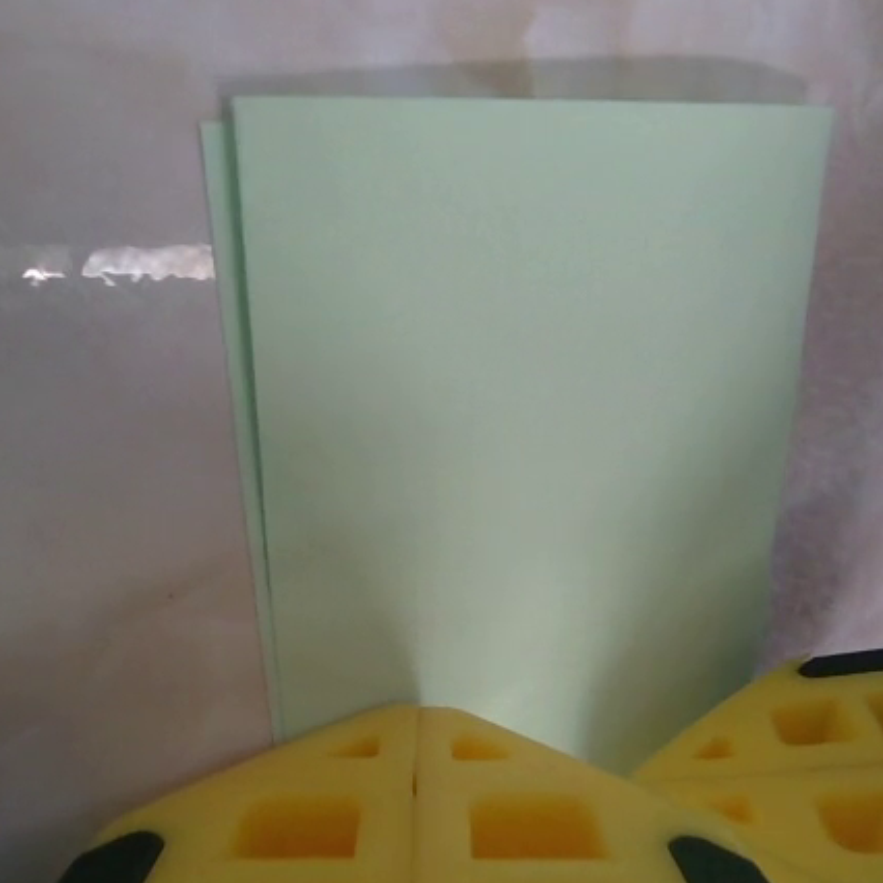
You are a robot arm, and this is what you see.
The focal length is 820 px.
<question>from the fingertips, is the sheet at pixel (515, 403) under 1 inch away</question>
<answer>No</answer>
